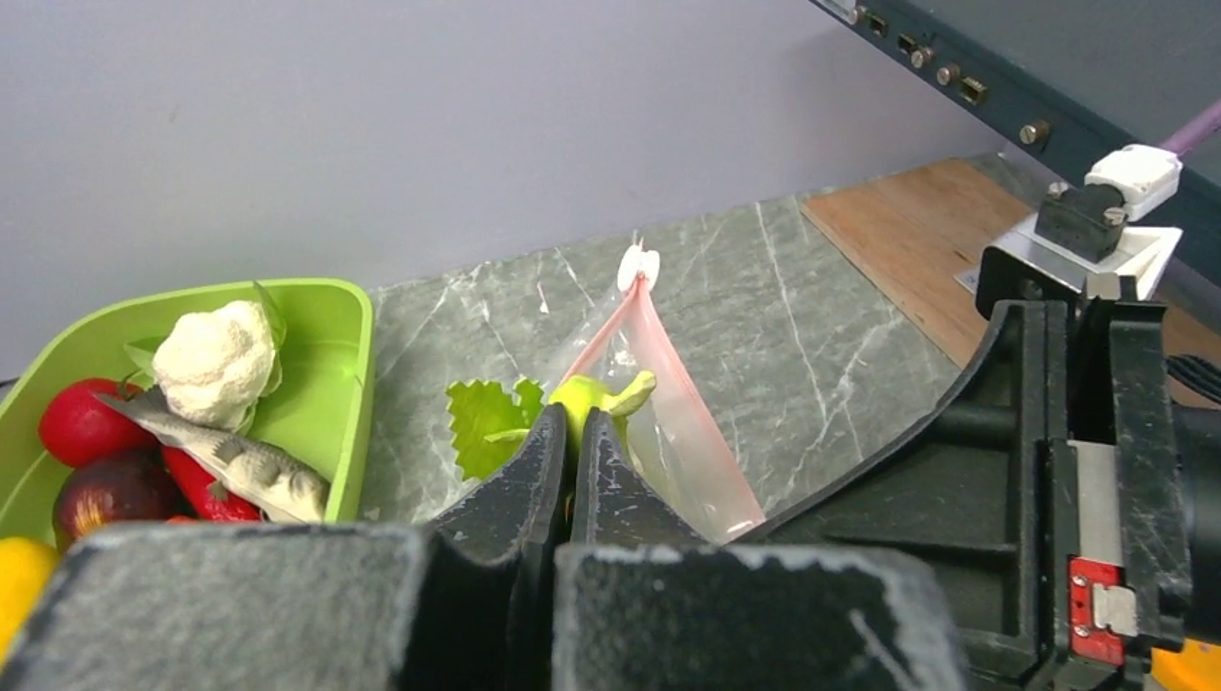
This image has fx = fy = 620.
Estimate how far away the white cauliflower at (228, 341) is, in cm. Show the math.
True size ~ 10.8 cm
Edge pixels: (179, 415), (256, 302)
Size in pixels = sqrt((256 - 179)**2 + (415 - 302)**2) = 137 px
Depth = focal length * true size / size in pixels = 620 * 10.8 / 137 = 48.9 cm
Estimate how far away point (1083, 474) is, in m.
0.139
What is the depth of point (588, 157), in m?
0.625
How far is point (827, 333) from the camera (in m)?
0.588
